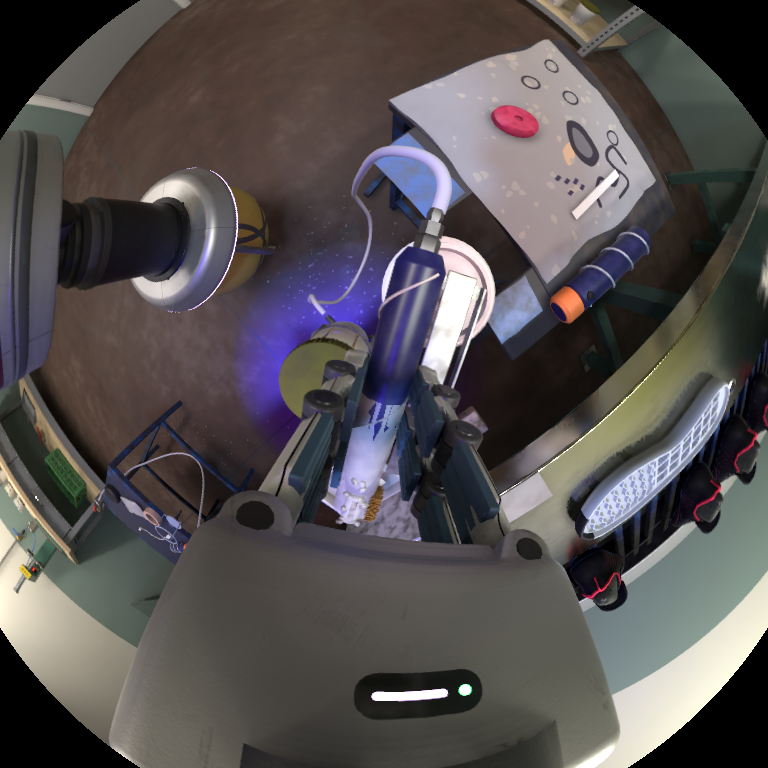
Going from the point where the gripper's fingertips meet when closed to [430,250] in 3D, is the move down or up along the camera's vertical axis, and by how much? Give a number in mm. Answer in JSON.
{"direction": "up", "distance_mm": 80}

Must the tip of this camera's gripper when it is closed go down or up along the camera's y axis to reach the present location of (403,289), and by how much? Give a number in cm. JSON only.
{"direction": "up", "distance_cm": 5.9}

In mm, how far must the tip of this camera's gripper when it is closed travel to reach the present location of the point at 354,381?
38

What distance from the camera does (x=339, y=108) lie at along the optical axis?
22.48 inches

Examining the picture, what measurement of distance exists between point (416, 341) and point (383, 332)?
17mm

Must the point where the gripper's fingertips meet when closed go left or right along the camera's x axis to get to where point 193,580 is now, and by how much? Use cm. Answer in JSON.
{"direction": "left", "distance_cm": 2.9}

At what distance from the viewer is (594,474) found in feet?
0.594

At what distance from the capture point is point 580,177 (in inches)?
8.07

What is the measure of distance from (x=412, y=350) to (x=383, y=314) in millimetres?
24

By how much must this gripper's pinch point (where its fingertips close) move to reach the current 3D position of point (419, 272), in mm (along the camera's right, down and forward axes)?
(17, -66, -28)

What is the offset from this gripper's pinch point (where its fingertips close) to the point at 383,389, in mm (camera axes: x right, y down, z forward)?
(0, -11, -3)

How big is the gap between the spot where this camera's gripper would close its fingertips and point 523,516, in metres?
0.166

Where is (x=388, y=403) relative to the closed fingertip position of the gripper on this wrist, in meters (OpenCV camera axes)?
(0.003, -0.004, 0.000)

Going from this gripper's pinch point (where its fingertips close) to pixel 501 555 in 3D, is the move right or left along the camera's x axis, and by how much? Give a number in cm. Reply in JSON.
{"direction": "right", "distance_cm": 2.7}

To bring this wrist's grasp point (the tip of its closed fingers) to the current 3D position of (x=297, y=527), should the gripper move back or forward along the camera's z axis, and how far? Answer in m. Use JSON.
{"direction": "back", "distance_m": 0.099}

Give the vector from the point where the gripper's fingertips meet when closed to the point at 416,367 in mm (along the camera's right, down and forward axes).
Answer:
(18, -23, 0)

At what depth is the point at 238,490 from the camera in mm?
1023

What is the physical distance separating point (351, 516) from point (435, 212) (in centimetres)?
20.3

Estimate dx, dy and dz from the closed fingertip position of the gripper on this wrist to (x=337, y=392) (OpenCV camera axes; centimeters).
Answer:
(-1.7, -1.1, -4.3)

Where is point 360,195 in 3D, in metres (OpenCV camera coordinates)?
(-0.074, -0.590, 0.716)
